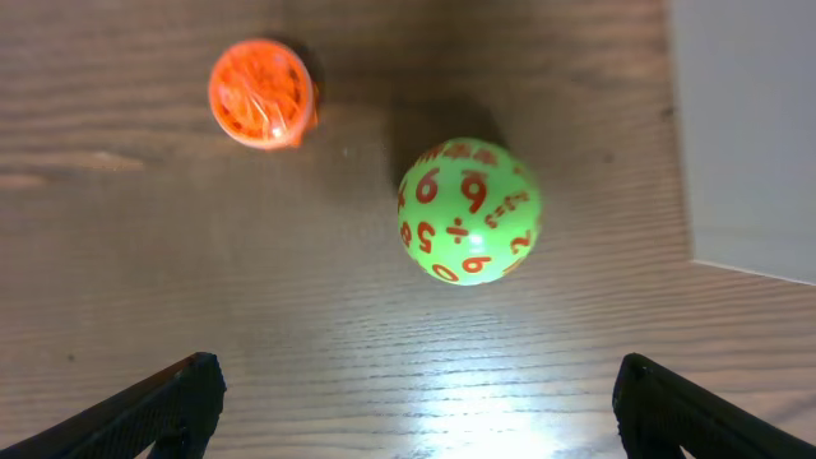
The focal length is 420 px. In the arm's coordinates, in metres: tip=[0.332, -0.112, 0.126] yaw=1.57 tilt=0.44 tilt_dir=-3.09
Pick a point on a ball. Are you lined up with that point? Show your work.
Ball: pixel (468, 199)
Spot straight below the gripper: (414, 286)
Offset right in the picture ≈ 0.022 m
Offset up in the picture ≈ 0.045 m
Picture right, in the arm's axes = (cos(yaw), sin(yaw)) = (cos(1.57), sin(1.57)) = (0.001, 1.000)
Picture up, in the arm's axes = (-sin(yaw), cos(yaw)) = (-1.000, 0.001)
Move = offset right * picture right + offset up * picture up = 0.022 * (0.001, 1.000) + 0.045 * (-1.000, 0.001) = (-0.045, 0.022) m
New position = tip + move = (0.332, -0.112) + (-0.045, 0.022) = (0.287, -0.090) m
Distance to move = sqrt((-0.045)^2 + 0.022^2) = 0.050 m
Lined up (within 0.02 m)? 0.050 >= 0.02, so no
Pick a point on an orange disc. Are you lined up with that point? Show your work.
Orange disc: pixel (262, 87)
Spot straight below the gripper: (414, 286)
Offset right in the picture ≈ -0.075 m
Offset up in the picture ≈ 0.101 m
Picture right, in the arm's axes = (cos(yaw), sin(yaw)) = (cos(1.57), sin(1.57)) = (0.001, 1.000)
Picture up, in the arm's axes = (-sin(yaw), cos(yaw)) = (-1.000, 0.001)
Move = offset right * picture right + offset up * picture up = -0.075 * (0.001, 1.000) + 0.101 * (-1.000, 0.001) = (-0.101, -0.075) m
New position = tip + move = (0.332, -0.112) + (-0.101, -0.075) = (0.231, -0.187) m
Distance to move = sqrt((-0.101)^2 + (-0.075)^2) = 0.126 m
Lined up (within 0.02 m)? 0.126 >= 0.02, so no
